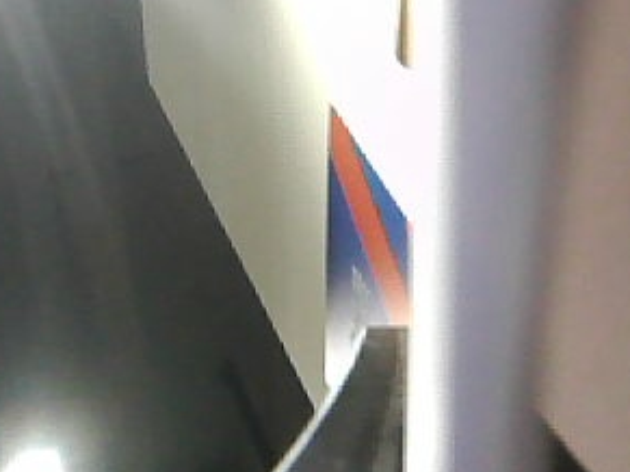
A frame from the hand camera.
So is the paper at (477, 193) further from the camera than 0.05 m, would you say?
yes
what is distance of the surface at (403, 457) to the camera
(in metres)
approx. 0.090 m
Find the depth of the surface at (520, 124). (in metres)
approx. 0.090 m
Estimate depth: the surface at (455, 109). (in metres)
approx. 0.060 m
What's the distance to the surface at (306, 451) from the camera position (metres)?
approx. 0.090 m
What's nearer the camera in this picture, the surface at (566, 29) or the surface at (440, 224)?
the surface at (440, 224)
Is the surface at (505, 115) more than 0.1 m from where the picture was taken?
no
